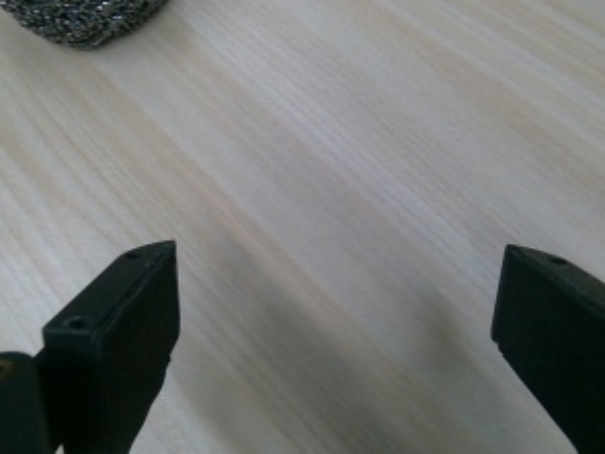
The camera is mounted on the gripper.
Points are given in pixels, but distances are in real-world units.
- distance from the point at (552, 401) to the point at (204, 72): 12.8 cm
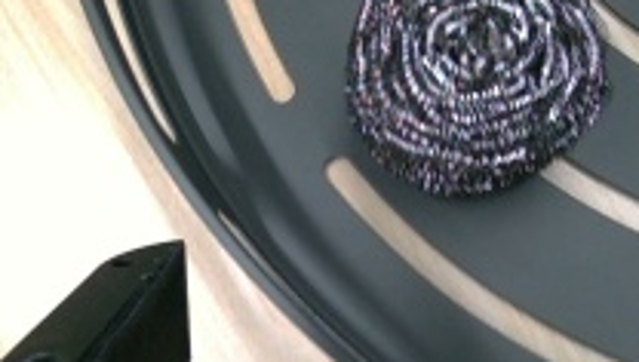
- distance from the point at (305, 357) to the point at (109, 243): 6.3 cm
